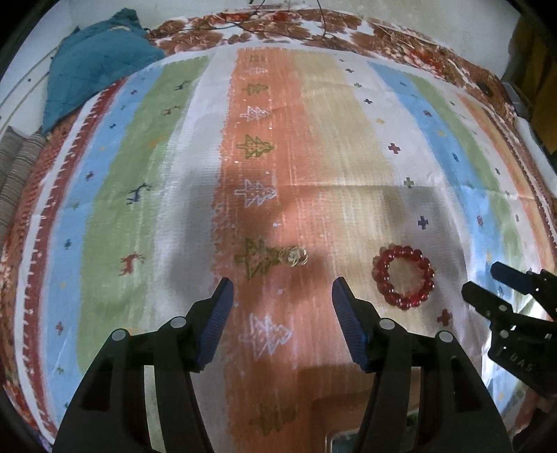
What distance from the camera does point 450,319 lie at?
0.17 metres

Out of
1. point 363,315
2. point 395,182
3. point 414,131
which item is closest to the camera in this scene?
point 363,315

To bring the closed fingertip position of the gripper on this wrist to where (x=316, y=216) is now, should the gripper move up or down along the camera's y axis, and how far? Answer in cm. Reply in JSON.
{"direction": "up", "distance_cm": 4.8}

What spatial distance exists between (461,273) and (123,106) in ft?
2.03

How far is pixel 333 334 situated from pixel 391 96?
16.24 inches

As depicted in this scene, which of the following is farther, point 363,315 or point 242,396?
point 242,396

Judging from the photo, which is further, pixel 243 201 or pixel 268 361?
pixel 243 201

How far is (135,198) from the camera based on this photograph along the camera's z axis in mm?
205

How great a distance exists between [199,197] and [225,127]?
0.358ft

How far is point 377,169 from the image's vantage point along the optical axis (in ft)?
0.78

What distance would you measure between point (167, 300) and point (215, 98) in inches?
11.33

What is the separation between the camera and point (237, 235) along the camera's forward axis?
0.19 metres

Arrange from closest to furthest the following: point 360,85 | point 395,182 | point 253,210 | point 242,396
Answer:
point 242,396
point 253,210
point 395,182
point 360,85

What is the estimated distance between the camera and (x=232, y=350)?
0.495ft

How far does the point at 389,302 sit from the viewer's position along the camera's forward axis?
178 mm

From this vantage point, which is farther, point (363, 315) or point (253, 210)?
point (253, 210)

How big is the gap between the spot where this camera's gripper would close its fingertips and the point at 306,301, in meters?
0.06

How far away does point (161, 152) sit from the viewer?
0.23 meters

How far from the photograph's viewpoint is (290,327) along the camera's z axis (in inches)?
6.44

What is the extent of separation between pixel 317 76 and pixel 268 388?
0.45m

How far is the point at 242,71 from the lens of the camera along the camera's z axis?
311 millimetres

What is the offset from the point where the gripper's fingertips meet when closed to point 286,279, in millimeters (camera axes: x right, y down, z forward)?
(4, 8, 50)

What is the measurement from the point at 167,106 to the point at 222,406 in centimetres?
40.2

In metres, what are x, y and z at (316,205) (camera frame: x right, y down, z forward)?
(0.035, -0.025, 0.213)

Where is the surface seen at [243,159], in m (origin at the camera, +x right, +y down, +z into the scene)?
(-0.044, -0.080, 0.230)

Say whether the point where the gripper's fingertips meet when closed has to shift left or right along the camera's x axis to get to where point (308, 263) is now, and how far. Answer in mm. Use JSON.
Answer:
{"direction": "right", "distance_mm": 24}

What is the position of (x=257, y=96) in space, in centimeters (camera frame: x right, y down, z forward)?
(-3.8, -20.4, 28.0)
